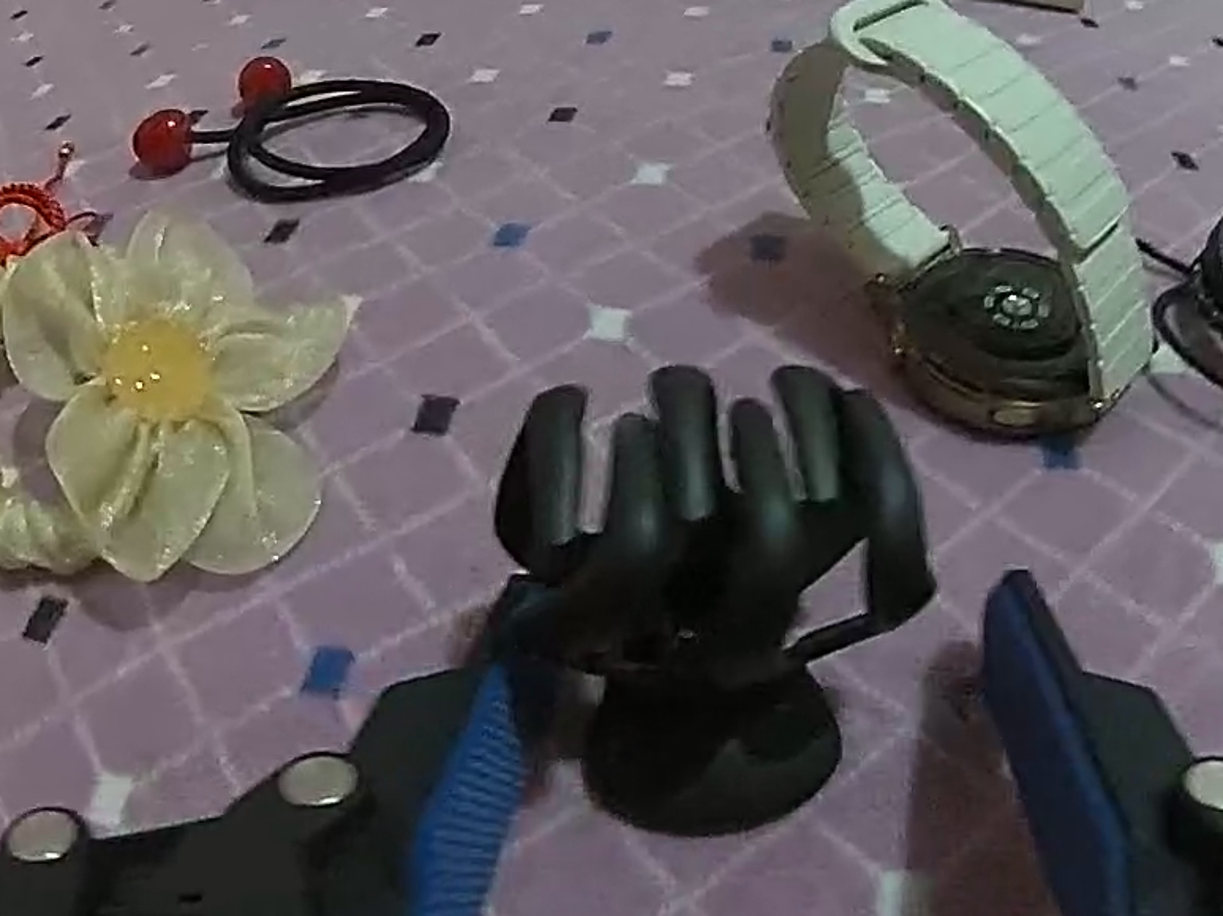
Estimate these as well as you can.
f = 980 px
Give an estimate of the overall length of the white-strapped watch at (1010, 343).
About 8.2 cm, I think.
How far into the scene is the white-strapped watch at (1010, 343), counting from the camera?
The camera is 16.8 cm from the white-strapped watch at (1010, 343).
